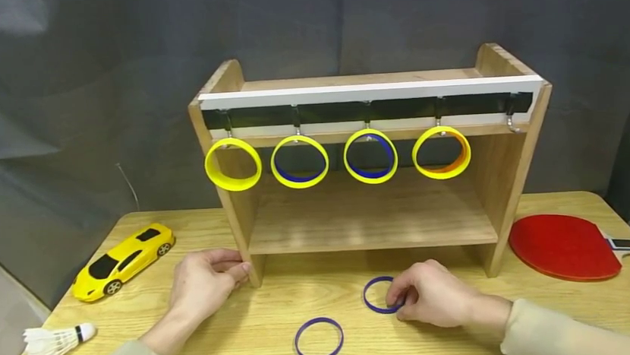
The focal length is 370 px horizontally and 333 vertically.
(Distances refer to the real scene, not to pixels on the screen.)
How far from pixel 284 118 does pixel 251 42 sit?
8.10 inches

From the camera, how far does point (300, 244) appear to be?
0.579m

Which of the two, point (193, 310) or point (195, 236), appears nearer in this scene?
point (193, 310)

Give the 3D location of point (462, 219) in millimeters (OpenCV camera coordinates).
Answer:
(228, 71, 571)

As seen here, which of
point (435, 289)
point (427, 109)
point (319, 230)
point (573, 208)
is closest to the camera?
point (427, 109)

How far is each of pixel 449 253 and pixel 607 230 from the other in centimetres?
27.9

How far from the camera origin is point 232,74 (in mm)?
527

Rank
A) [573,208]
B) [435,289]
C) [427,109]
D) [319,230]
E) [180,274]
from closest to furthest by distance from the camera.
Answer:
[427,109], [435,289], [180,274], [319,230], [573,208]

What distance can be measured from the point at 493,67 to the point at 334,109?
25.4 cm

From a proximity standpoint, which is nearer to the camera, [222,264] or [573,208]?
[222,264]

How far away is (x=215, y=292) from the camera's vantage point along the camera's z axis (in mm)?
521

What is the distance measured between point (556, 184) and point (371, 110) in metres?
0.501

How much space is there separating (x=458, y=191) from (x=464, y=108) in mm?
253

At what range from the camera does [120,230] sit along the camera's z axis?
80.3 cm

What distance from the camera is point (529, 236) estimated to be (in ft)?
2.154

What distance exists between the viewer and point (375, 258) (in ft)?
2.172

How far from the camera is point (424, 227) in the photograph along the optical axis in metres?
0.571

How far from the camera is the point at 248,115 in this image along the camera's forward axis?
1.357ft

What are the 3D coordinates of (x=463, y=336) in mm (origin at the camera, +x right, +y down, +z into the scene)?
(207, 244, 536)

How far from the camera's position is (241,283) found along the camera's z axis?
631 mm

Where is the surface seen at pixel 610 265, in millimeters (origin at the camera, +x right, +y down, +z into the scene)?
(468, 154, 581)

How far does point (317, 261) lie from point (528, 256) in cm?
35.6

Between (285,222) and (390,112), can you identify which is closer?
(390,112)
